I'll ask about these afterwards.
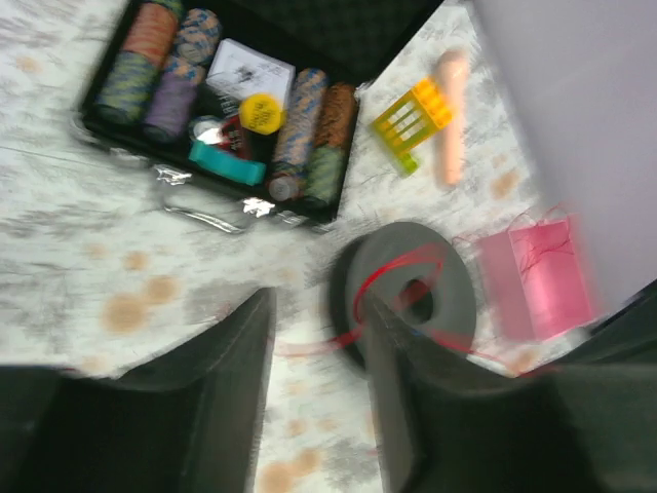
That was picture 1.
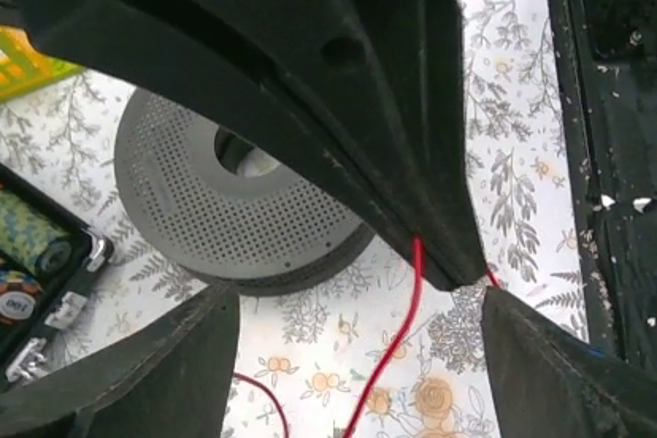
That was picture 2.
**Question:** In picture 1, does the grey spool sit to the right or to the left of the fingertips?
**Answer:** right

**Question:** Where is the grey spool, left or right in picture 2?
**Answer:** left

